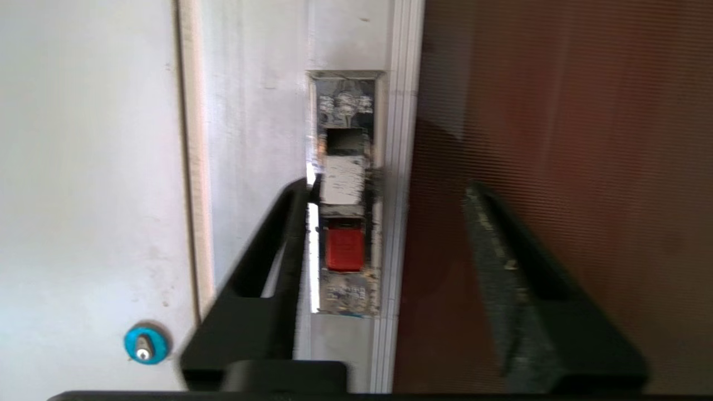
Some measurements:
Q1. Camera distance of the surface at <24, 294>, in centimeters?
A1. 38.1 cm

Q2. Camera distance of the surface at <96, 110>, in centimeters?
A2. 33.4 cm

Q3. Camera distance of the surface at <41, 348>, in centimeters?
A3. 39.6 cm

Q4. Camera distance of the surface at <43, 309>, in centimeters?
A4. 38.5 cm

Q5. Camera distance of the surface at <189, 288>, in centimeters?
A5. 37.4 cm

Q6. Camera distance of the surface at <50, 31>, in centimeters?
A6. 32.0 cm

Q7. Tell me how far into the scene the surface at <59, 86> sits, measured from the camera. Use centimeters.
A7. 33.0 cm

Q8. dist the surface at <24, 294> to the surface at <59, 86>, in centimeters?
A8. 22.7 cm

